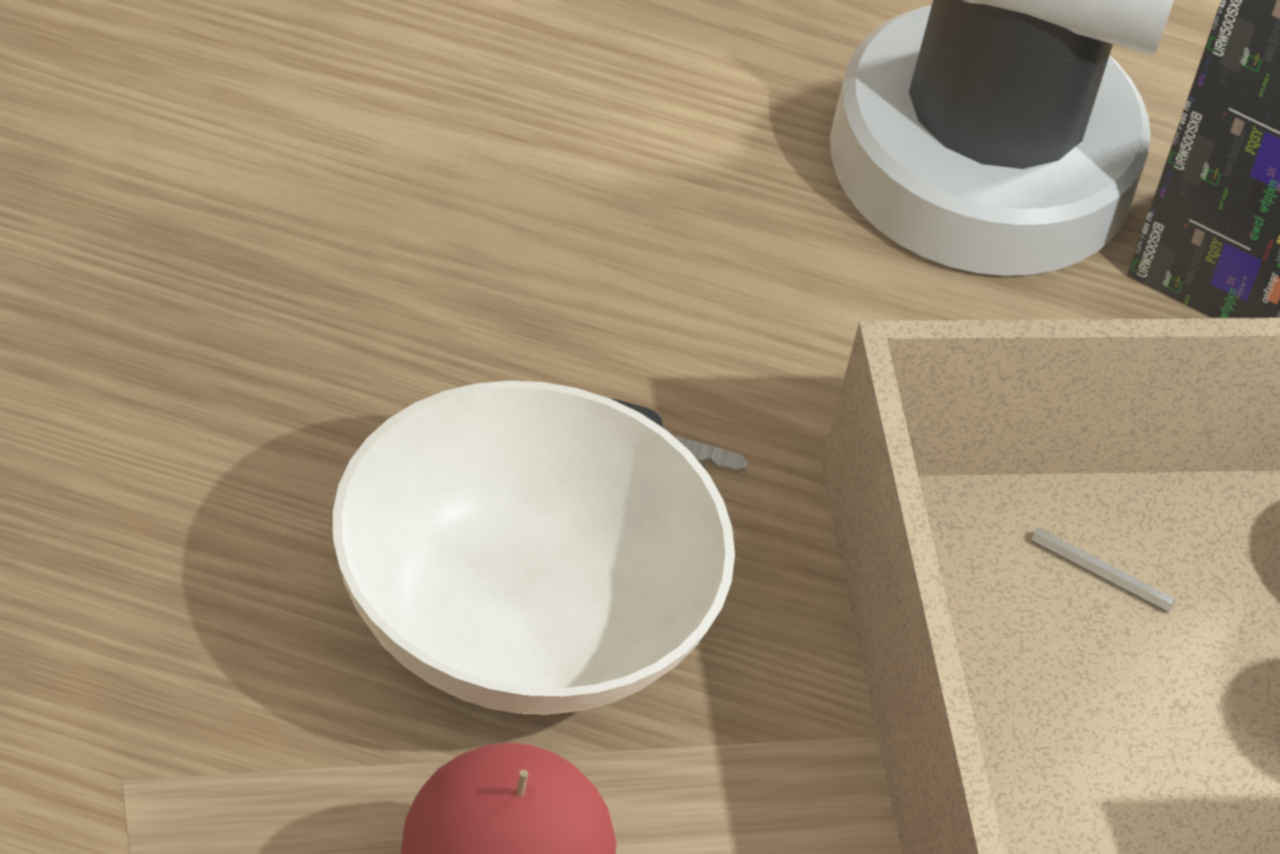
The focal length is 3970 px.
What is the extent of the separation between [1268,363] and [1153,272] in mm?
105

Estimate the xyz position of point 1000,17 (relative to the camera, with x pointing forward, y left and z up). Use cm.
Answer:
(138.9, -12.6, 14.3)

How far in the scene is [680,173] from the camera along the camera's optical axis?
1.46m

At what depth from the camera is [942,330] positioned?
52.23 inches

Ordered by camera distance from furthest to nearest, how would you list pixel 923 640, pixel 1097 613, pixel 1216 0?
pixel 1216 0
pixel 1097 613
pixel 923 640

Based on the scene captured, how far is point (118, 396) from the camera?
135.7 centimetres

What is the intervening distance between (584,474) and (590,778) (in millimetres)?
114

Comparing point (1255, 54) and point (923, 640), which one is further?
point (1255, 54)

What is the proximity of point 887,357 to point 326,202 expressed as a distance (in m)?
0.23

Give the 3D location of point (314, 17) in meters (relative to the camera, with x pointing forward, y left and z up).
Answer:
(1.491, 0.122, 0.154)

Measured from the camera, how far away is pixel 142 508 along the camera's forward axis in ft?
4.35

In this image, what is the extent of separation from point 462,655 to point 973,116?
28.7 centimetres

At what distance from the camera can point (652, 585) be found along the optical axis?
1321 mm

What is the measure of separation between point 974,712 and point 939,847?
92 millimetres

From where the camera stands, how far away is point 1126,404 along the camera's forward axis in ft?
4.48

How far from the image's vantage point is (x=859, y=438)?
1326mm

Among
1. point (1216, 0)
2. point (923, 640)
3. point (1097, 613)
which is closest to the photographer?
point (923, 640)

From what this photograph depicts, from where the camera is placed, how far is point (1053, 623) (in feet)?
4.41

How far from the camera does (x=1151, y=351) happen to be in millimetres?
1344

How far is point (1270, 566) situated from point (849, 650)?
0.16 meters

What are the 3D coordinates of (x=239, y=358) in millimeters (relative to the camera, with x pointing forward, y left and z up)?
(1375, 139, 24)

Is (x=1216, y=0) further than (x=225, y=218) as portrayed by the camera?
Yes
